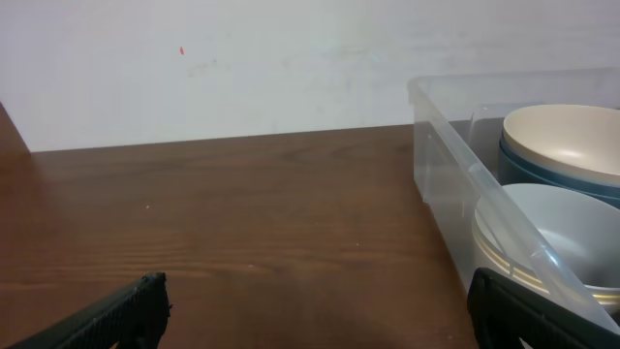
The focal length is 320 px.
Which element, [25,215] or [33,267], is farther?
[25,215]

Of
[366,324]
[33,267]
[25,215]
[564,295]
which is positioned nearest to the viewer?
[564,295]

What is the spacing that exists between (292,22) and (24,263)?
0.48 metres

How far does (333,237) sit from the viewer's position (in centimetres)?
35.4

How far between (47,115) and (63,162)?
0.10 meters

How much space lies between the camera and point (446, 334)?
0.814ft

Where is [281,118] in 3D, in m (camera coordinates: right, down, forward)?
(-0.059, -0.107, 0.598)

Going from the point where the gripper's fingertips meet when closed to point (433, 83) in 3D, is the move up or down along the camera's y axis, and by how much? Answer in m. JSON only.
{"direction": "up", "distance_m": 0.148}

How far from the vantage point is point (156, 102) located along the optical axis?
1.887 ft

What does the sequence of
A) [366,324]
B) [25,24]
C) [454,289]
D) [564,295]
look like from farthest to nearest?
1. [25,24]
2. [454,289]
3. [366,324]
4. [564,295]

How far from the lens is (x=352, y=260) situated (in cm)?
32.3

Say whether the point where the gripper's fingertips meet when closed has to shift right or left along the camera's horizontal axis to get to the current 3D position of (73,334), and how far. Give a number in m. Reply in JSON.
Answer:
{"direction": "left", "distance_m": 0.045}

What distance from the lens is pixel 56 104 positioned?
22.53 inches

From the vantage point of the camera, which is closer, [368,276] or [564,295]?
[564,295]

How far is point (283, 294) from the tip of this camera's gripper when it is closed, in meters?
0.21

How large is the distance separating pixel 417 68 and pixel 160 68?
452 mm

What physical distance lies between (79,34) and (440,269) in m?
0.64

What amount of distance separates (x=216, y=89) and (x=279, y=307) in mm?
421

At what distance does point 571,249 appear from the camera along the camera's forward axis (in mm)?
273

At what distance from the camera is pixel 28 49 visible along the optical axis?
52.5 centimetres

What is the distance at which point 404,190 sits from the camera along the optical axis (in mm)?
424

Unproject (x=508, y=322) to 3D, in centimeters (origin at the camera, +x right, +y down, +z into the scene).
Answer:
(4.8, 3.6, 7.7)

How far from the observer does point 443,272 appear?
301 mm

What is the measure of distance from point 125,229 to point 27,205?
0.19 m

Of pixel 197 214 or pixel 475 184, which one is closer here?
pixel 475 184

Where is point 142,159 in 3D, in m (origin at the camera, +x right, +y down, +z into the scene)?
(-0.303, -0.028, 0.560)

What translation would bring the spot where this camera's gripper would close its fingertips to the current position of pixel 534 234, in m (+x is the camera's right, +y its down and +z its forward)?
(0.108, -0.005, 0.056)
